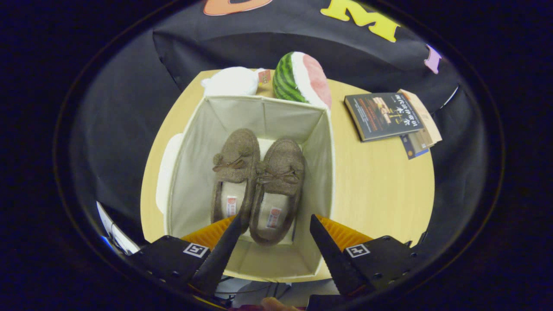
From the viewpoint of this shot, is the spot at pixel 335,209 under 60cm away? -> Yes.
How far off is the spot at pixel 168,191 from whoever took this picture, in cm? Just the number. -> 12.4
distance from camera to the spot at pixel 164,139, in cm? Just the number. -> 29.6
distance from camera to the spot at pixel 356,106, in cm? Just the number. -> 35.6
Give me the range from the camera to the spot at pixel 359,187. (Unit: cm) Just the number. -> 30.7
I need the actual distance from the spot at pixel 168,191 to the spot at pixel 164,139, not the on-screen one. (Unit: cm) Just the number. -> 28.6
